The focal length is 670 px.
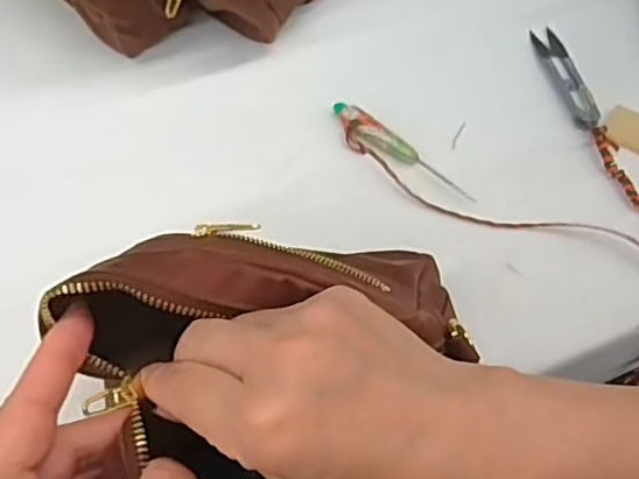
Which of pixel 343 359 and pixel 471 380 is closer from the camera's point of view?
pixel 343 359

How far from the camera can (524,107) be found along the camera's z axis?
460 mm

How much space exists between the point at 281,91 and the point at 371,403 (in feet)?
1.05

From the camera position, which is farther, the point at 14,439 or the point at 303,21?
the point at 303,21

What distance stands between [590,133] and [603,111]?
26mm

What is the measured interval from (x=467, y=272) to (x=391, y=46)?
0.19 meters

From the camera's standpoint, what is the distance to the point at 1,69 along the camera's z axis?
52.0 cm

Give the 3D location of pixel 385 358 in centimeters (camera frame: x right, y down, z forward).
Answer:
(2.3, 4.1, 22.7)

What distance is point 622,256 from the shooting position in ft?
1.25

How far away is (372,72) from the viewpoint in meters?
0.48

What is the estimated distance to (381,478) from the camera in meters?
0.22

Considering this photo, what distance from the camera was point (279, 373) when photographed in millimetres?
208

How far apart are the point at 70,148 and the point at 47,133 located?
21 millimetres

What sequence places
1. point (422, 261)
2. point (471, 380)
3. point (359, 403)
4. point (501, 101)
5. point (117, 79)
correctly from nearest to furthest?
point (359, 403), point (471, 380), point (422, 261), point (501, 101), point (117, 79)

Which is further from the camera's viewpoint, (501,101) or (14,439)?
(501,101)

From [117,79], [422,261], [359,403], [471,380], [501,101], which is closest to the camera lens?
[359,403]

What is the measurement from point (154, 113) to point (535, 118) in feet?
0.87

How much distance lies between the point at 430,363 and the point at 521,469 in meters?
0.05

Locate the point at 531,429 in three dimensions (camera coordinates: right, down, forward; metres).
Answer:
(0.076, 0.068, 0.228)

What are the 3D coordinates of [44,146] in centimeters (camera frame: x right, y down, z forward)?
(-18.1, -6.1, 48.9)

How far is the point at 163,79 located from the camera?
511 millimetres

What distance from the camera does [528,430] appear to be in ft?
0.75

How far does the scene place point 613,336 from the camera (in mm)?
374
